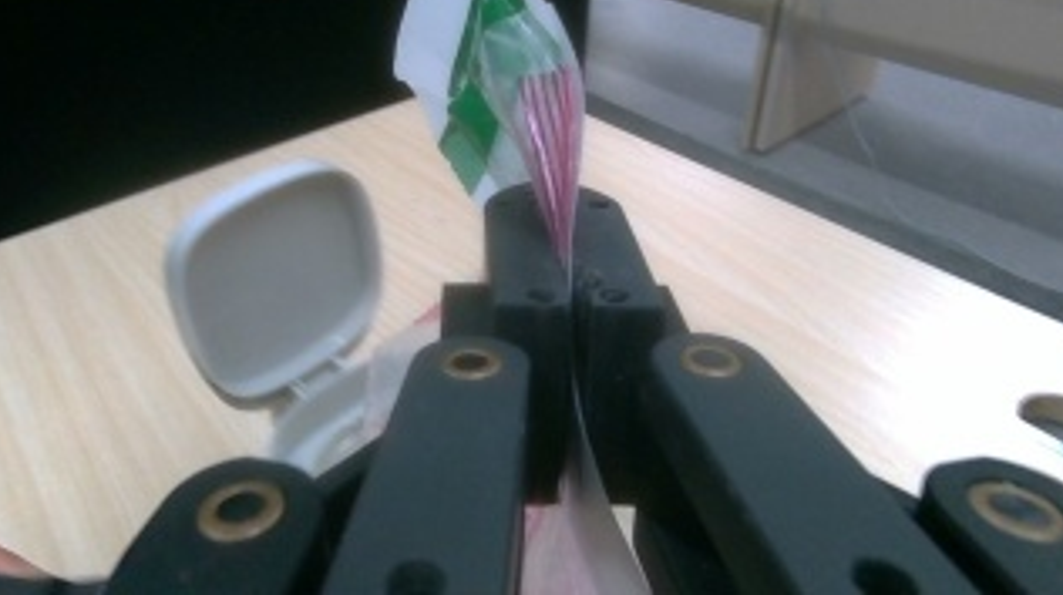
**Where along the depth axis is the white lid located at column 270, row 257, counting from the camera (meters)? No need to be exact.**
about 0.24 m

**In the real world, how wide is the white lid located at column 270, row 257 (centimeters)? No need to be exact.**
about 7 cm

